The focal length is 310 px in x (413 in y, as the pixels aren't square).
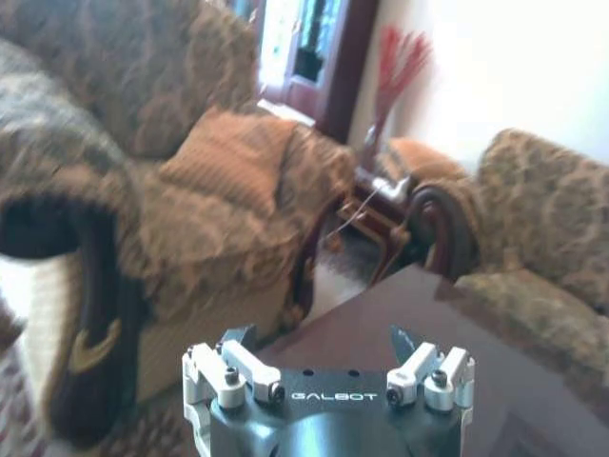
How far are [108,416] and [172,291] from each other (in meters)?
0.371

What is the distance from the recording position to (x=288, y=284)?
129.3cm

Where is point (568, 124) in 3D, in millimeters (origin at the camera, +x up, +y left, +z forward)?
(467, -1528, 1801)

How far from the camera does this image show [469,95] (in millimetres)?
2124

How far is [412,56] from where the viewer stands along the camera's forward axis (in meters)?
2.317

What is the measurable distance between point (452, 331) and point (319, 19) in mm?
2302

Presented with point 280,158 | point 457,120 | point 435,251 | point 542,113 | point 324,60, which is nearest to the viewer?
point 280,158

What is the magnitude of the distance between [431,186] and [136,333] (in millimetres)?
1332

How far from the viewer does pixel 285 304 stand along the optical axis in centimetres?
132.1

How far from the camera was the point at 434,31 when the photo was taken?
7.391 ft

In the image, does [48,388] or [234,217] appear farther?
[234,217]

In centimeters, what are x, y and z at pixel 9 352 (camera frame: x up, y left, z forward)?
(-30.0, 97.3, 99.9)

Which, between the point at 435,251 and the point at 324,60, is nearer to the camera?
the point at 435,251

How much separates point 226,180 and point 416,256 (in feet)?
3.247

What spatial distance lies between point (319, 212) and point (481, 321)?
62.1cm

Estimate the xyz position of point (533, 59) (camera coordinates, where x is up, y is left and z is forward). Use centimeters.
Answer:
(78.9, -138.5, 188.9)

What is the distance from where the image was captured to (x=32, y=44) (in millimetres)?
953

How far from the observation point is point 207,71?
1390 millimetres

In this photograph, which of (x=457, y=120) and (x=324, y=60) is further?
(x=324, y=60)

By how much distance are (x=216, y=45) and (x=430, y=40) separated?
164.2 centimetres

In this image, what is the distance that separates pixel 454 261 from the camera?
1.439m

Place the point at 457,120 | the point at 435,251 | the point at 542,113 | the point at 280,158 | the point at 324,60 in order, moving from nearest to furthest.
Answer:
the point at 280,158 → the point at 435,251 → the point at 542,113 → the point at 457,120 → the point at 324,60

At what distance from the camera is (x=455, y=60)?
217.1cm
